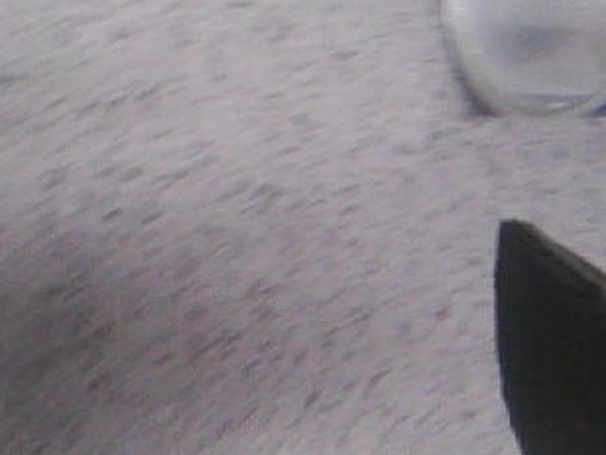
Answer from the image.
For this photo, is the spot at (601,424) or the spot at (498,195) closer to the camera?
Answer: the spot at (601,424)
For this photo, is the spot at (85,233) or the spot at (368,150) closer to the camera?
Answer: the spot at (85,233)
What distance separates the spot at (239,150) from the camera, in inches? Round it.
Answer: around 10 inches
Estimate depth: the spot at (317,420). In inches, please. Round it.
Answer: around 10 inches
How much distance separates the camera from the spot at (195,355), in inches? Round it.
Answer: around 9 inches
Judging from the image, how far is the spot at (239,150) from the spot at (317,420), in inches? Round it.
Answer: around 3 inches
